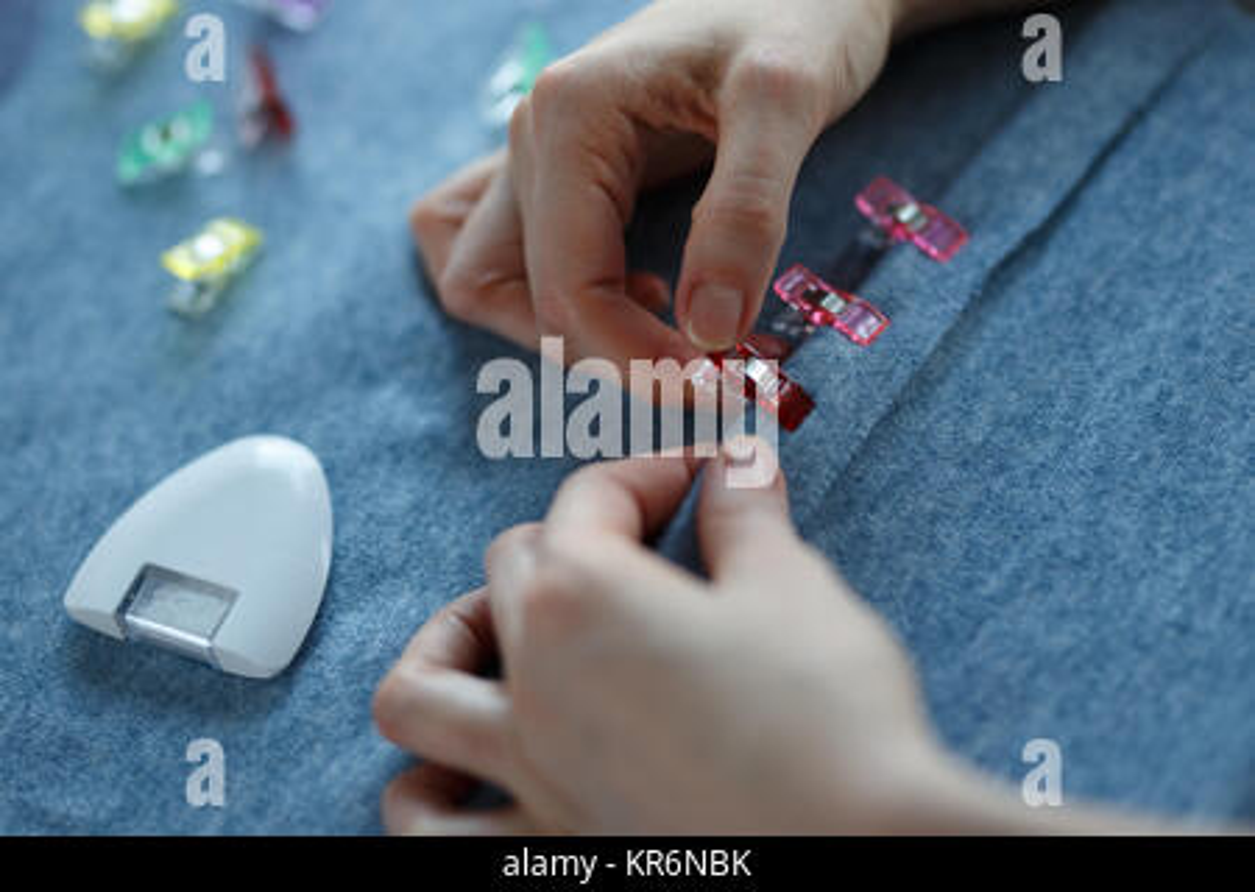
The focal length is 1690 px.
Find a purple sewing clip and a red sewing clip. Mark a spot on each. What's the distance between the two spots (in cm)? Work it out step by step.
Purple sewing clip: at (910, 218), depth ~ 35.6 cm
Red sewing clip: at (759, 380), depth ~ 33.1 cm
Gap across the image ~ 4.9 cm
Depth gap = 35.6 - 33.1 = 2.5 cm
Total distance = sqrt(gap across the image**2 + depth gap**2) = sqrt(4.9**2 + 2.5**2) = 5.5 cm
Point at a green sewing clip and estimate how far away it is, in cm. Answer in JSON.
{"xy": [517, 73], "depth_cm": 40.5}
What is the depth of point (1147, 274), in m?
0.349
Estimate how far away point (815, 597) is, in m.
0.271
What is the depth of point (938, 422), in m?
0.335
